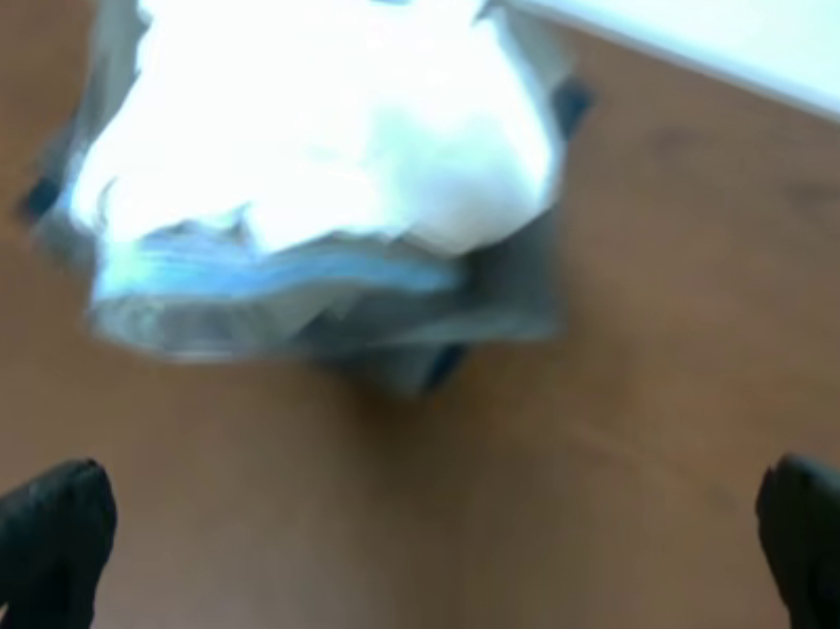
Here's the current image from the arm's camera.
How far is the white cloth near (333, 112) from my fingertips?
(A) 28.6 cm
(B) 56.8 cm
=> (A)
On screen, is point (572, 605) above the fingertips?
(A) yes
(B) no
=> (B)
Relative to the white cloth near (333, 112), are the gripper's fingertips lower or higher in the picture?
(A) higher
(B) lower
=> (B)
